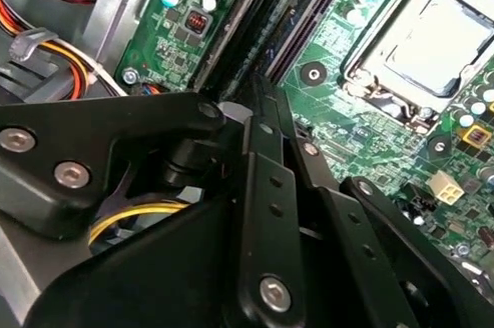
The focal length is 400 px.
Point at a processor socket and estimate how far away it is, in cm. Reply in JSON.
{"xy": [443, 23], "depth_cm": 16.7}
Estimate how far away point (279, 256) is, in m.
0.073
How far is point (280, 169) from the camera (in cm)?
10.2
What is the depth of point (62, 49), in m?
0.165
